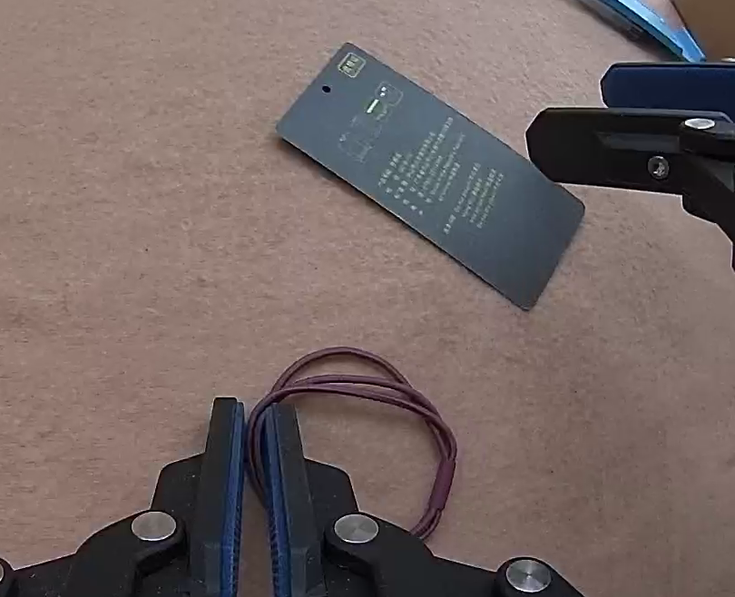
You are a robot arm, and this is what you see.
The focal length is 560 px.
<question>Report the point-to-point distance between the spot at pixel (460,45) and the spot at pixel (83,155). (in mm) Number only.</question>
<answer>139</answer>
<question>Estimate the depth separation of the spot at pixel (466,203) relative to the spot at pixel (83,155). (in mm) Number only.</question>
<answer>37</answer>
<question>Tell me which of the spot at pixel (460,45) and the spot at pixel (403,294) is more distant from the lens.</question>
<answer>spot at pixel (460,45)</answer>
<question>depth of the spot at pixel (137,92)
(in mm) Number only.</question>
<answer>142</answer>
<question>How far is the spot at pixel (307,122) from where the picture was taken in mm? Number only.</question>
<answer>156</answer>
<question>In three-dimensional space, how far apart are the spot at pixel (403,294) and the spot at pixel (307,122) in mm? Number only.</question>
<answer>57</answer>
